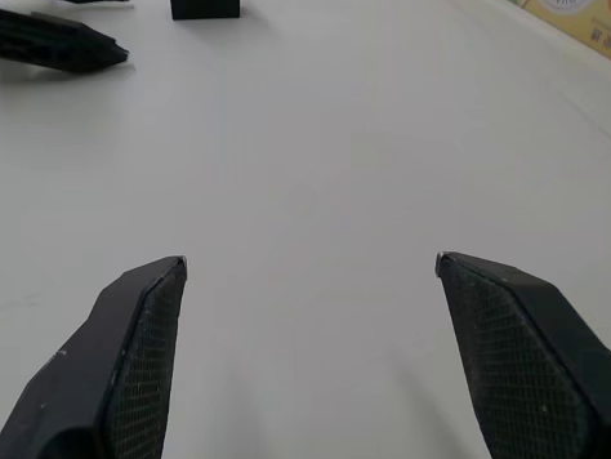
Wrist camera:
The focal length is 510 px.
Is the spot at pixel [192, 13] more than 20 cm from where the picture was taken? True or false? True.
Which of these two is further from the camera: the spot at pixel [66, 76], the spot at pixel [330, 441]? The spot at pixel [66, 76].
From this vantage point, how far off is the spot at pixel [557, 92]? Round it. Approx. 33 cm.
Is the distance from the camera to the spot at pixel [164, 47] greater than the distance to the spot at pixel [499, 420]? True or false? True.
